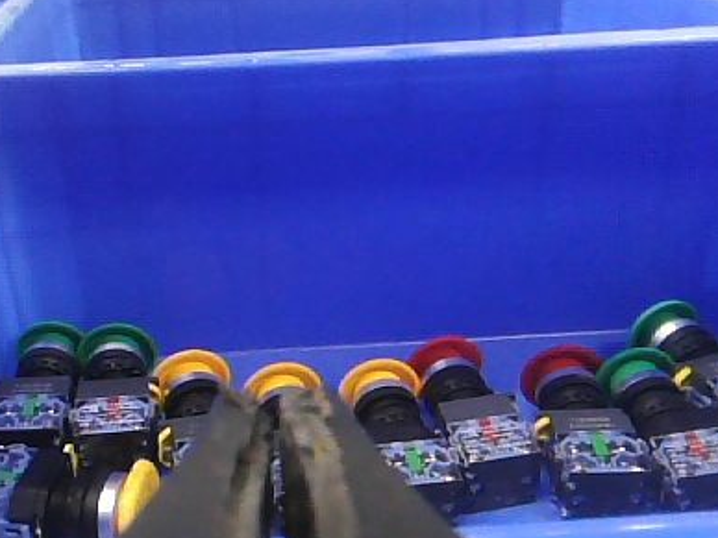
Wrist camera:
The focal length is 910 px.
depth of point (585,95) about 17.4 in
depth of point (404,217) about 17.9 in
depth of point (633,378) about 16.6 in
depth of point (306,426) about 4.0 in
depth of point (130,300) about 17.8 in
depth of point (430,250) about 18.4 in
